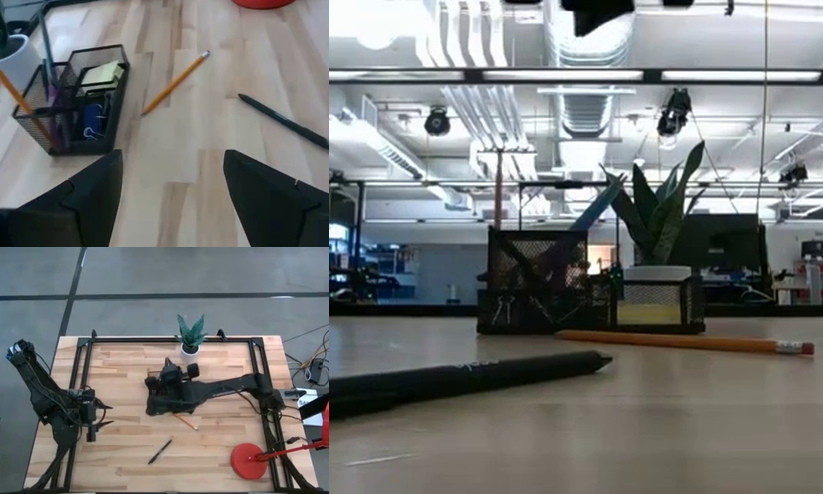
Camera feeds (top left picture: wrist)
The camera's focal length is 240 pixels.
Say whether the arm needs to shift left or right to align with the black pen at (285, 121). right
how far ahead along the gripper direction is the black pen at (285, 121)
[m] No need to be exact. 0.22
